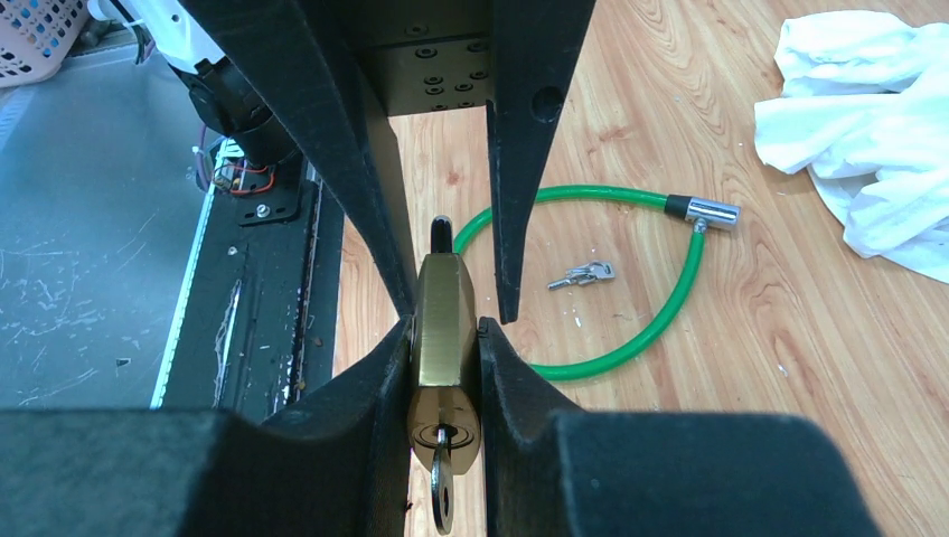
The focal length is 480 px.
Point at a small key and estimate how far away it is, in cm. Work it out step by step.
Position in the image: (591, 273)
Opposite edges: (555, 281), (611, 268)
Apparent span = sqrt((611 - 555)^2 + (281 - 268)^2) = 57 px
Real span ≈ 4.9 cm
Depth = focal length * real span / apparent span = 480 * 4.9 / 57 = 41.3 cm
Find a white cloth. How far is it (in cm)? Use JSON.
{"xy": [861, 133], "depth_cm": 36.9}
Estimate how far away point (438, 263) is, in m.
0.122
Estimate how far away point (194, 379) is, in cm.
42.7
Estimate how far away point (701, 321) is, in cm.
38.1
